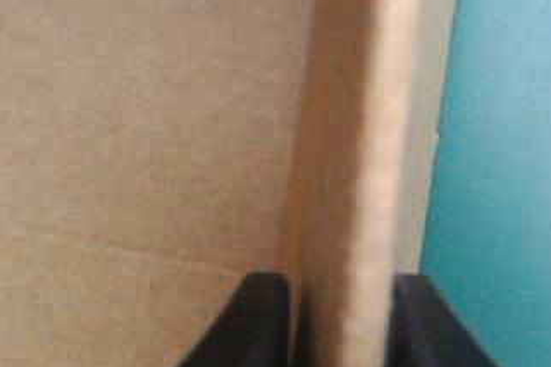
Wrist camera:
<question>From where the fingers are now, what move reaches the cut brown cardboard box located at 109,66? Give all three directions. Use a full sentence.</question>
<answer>The hand-frame displacement from the fingertips to the cut brown cardboard box located at 109,66 is 53 millimeters left, 12 millimeters up and 89 millimeters forward.</answer>
